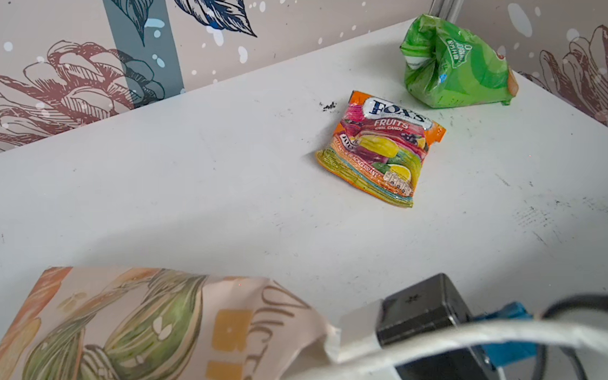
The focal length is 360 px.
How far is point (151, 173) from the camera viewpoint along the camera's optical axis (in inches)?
18.27

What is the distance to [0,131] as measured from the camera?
45.3 centimetres

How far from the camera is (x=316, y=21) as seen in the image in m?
0.68

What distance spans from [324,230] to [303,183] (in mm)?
72

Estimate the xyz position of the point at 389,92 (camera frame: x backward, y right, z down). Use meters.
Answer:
(-0.626, 0.132, -0.147)

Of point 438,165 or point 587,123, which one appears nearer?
point 438,165

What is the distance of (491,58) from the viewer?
1.873 ft

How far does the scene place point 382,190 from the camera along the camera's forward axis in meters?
0.47

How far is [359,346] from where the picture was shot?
0.13 metres

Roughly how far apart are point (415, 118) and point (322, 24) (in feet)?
0.92

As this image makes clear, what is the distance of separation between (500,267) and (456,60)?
25.6 cm

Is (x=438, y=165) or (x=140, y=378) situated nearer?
(x=140, y=378)

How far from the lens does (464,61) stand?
545 mm

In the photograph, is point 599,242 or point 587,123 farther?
point 587,123

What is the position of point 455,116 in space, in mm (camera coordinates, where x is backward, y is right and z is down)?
(-604, 222, -104)

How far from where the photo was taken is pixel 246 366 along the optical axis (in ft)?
0.35

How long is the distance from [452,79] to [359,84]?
0.459 ft

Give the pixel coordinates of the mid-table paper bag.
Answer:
(86, 360)
